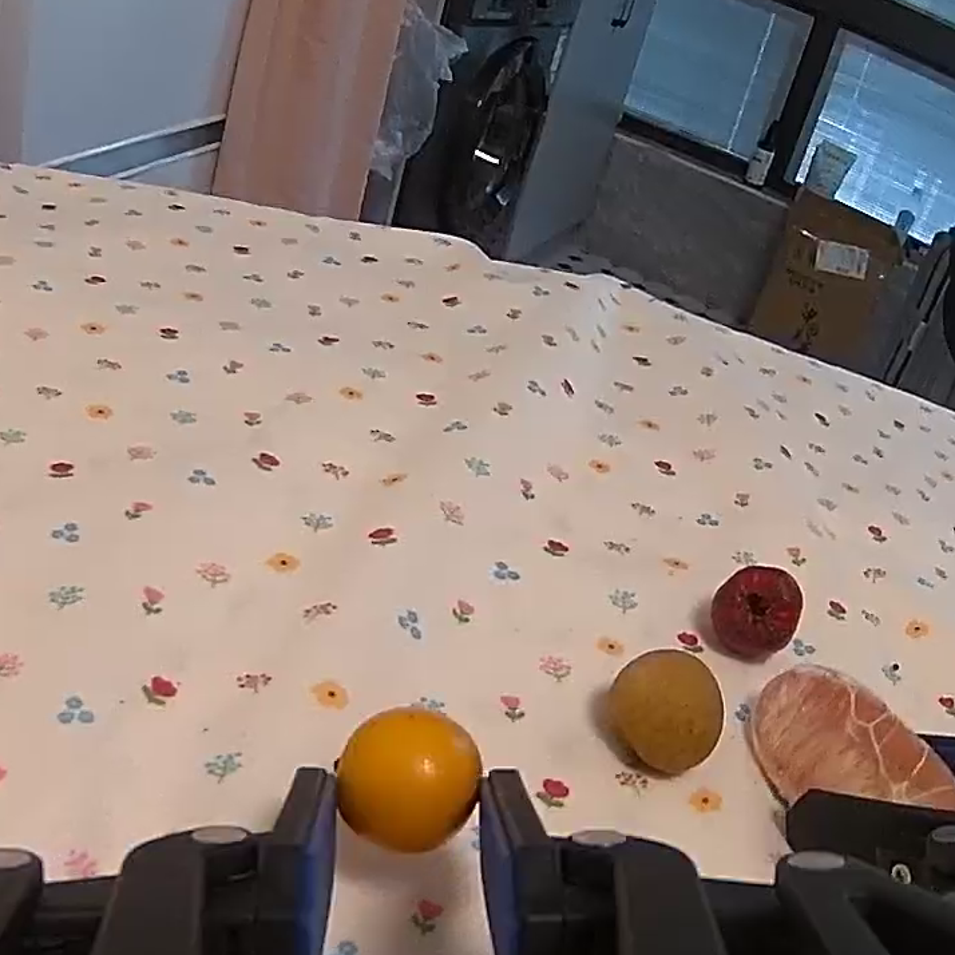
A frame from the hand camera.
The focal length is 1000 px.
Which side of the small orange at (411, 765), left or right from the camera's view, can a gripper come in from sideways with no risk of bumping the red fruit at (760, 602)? left
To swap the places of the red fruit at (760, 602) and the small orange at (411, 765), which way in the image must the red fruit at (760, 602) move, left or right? left
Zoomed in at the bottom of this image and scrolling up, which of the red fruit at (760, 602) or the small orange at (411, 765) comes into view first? the small orange
